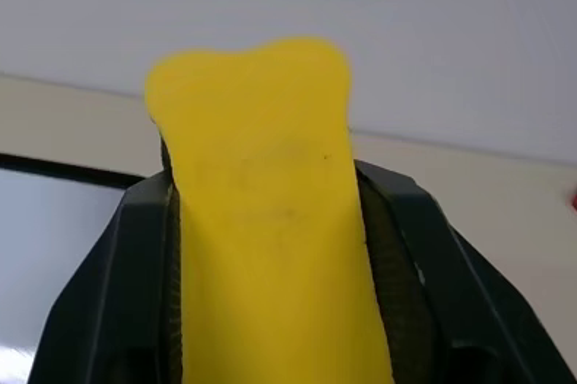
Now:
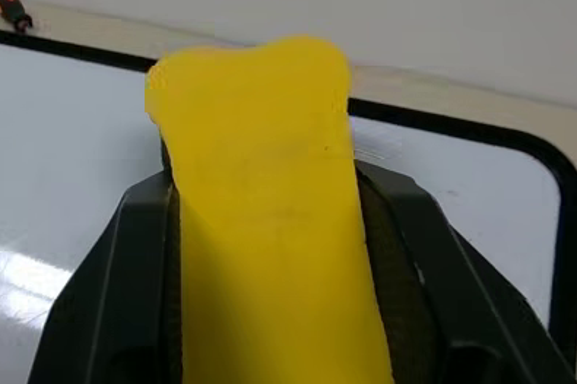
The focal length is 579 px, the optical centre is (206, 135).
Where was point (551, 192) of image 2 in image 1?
hidden
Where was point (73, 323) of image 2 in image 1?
on the gripper
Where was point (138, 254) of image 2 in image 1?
on the gripper
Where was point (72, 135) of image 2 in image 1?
out of view
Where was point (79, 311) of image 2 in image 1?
on the gripper
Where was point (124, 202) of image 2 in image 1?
on the gripper
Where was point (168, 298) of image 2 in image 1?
on the gripper
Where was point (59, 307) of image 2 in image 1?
on the gripper
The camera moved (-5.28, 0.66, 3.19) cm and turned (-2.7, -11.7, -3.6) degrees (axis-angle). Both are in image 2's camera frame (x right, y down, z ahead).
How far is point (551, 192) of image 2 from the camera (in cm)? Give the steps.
Match in image 1: hidden, so can't triangulate
Depth by eye ≈ 11.9 cm
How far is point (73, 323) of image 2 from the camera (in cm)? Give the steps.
Match in image 1: it moves with the camera, so can't triangulate
Depth by eye ≈ 6.5 cm
